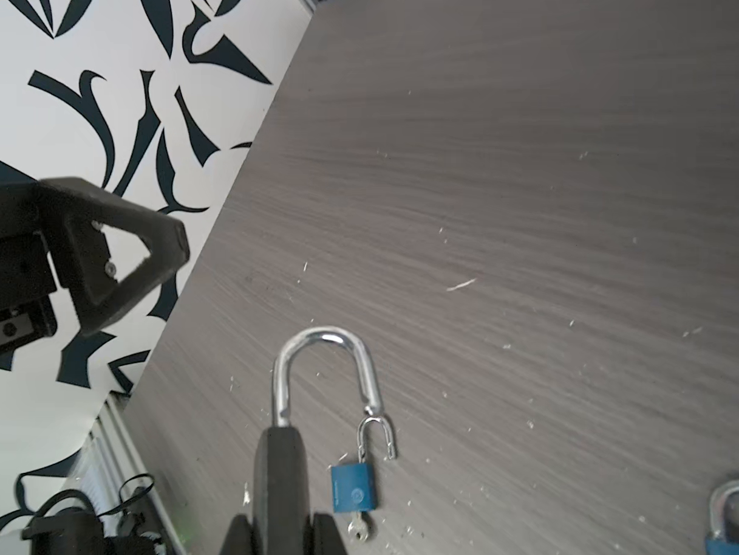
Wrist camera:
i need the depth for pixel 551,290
13.0 in
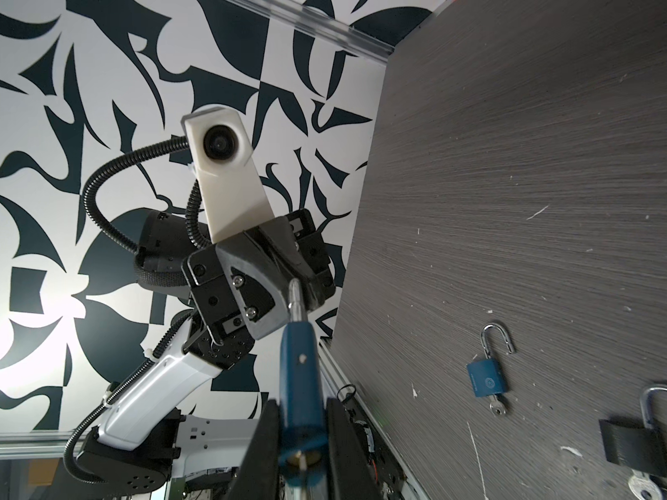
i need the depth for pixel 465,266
16.1 in
